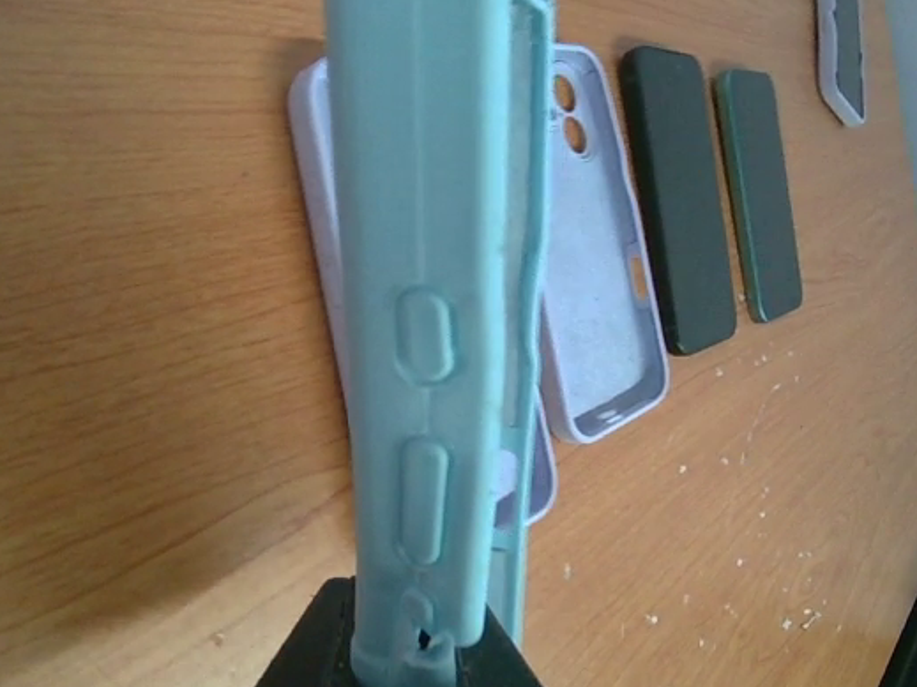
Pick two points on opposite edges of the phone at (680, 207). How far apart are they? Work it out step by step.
Actual size ~ 14.8 cm
Edge pixels: (657, 47), (701, 350)
Size in pixels = sqrt((701 - 657)**2 + (350 - 47)**2) = 306 px
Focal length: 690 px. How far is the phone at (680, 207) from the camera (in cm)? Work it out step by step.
Depth = focal length * actual size / size in pixels = 690 * 14.8 / 306 = 33.4 cm
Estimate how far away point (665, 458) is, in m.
0.322
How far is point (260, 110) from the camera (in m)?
0.188
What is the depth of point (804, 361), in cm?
45.7
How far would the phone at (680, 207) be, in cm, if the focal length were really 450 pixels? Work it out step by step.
Depth = focal length * actual size / size in pixels = 450 * 14.8 / 306 = 21.8 cm
